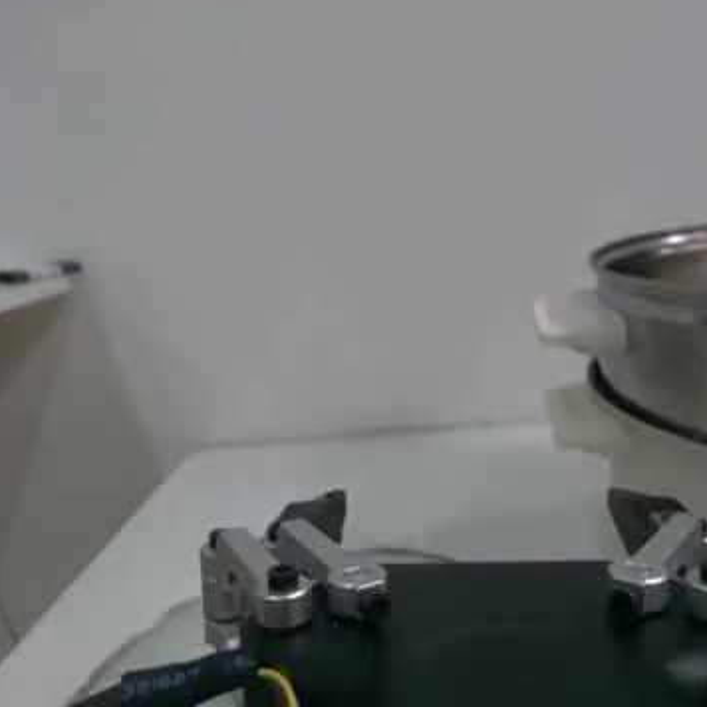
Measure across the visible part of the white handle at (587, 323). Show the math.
Physical size ~ 4.6 cm
Opposite edges: (536, 331), (622, 318)
Size in the image = sqrt((622 - 536)**2 + (331 - 318)**2) = 87 px
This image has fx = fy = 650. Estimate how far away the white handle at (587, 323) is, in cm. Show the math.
Depth = focal length * physical size / size in the image = 650 * 4.6 / 87 = 34.4 cm
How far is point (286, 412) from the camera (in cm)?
72.1
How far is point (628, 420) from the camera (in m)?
0.344
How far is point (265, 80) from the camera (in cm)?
62.8
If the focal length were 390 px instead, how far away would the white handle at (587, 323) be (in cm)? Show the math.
Depth = focal length * physical size / size in the image = 390 * 4.6 / 87 = 20.6 cm
